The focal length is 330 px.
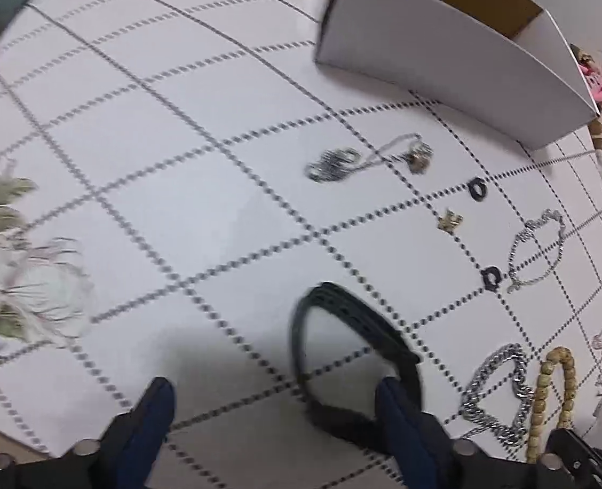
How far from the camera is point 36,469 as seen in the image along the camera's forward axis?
4.8 cm

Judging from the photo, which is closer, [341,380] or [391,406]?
[391,406]

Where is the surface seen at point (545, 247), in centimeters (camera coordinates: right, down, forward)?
(17.3, -0.5, 18.4)

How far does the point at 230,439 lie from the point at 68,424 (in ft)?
0.262

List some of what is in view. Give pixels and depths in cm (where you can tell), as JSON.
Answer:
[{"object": "thin necklace", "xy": [356, 159]}, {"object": "black wristband", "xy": [351, 357], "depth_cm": 14.1}, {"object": "open white cardboard box", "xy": [447, 58], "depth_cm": 14.8}]

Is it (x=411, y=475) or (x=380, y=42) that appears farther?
(x=380, y=42)

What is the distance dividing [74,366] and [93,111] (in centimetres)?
13.2

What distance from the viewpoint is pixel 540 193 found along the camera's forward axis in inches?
7.64

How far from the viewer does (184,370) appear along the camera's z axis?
12.5 centimetres

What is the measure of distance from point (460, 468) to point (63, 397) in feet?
0.526

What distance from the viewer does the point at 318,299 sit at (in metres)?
0.143

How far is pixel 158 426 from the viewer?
8.3 centimetres

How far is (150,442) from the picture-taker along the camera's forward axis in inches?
2.97

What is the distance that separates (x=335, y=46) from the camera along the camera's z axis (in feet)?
0.520

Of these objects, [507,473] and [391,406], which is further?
[391,406]

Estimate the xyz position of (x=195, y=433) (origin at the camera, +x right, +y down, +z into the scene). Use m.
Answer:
(-0.046, 0.081, 0.120)

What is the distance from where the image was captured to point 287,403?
0.131 m

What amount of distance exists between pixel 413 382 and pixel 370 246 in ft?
0.221
